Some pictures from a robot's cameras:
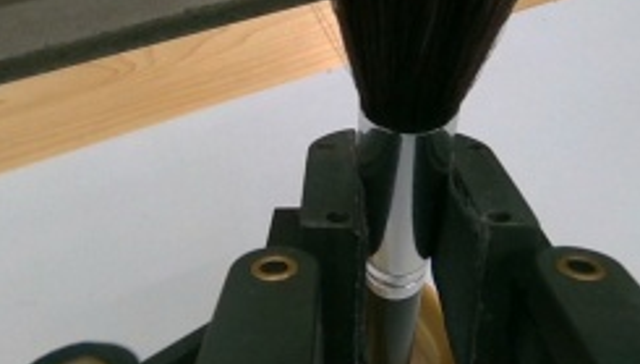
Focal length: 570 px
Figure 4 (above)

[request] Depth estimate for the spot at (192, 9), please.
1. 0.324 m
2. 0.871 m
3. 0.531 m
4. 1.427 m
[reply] 4
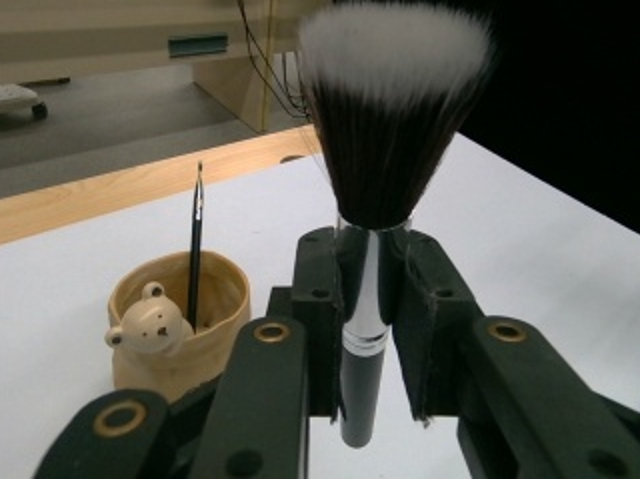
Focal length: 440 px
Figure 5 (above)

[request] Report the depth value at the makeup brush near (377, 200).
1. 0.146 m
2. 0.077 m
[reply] 2
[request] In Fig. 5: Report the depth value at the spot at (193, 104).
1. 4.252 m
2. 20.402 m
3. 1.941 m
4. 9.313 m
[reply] 3
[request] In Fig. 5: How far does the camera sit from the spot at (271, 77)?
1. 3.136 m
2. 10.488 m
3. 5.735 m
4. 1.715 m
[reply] 4
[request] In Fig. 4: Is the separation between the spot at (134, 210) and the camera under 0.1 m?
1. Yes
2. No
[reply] 2
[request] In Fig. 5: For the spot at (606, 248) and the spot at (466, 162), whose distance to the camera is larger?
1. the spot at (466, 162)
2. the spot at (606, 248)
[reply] 1
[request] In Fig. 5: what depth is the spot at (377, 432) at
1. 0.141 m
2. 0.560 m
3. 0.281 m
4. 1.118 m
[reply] 3
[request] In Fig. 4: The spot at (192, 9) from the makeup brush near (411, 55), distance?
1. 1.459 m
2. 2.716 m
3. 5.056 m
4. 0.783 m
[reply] 1
